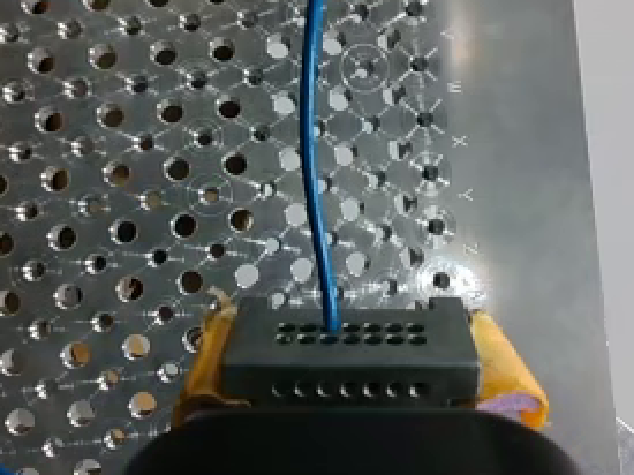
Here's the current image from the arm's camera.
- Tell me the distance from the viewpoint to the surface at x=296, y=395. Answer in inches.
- 4.1 inches
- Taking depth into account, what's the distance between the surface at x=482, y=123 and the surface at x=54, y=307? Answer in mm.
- 165 millimeters
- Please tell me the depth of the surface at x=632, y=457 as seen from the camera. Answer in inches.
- 10.9 inches
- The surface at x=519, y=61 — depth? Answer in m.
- 0.257 meters
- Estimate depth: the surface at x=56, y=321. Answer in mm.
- 239 millimeters
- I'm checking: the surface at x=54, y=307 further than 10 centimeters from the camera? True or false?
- True
